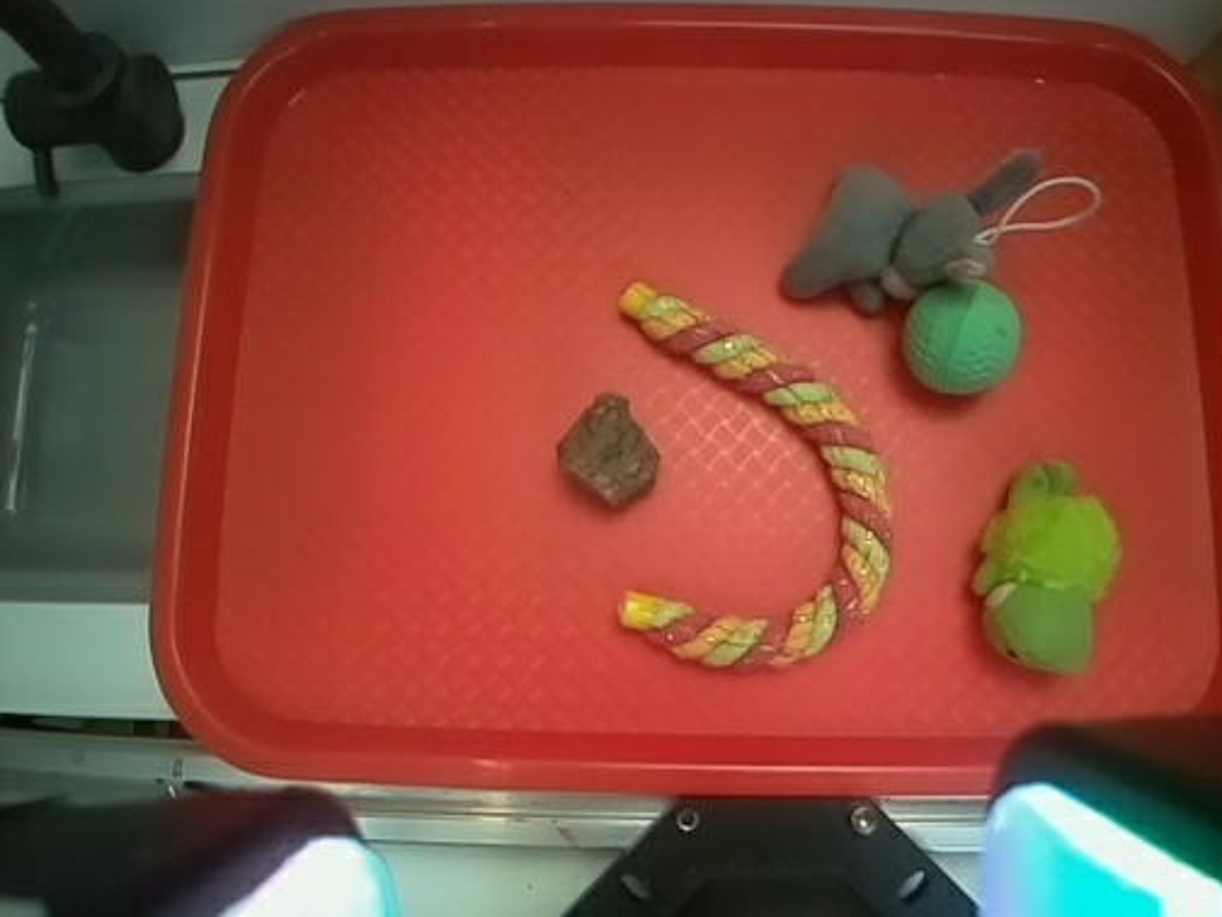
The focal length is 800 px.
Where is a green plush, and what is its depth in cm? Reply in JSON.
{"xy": [1048, 564], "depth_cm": 26.9}
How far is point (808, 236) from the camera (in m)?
0.297
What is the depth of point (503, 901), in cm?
28.3
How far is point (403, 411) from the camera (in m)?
0.298
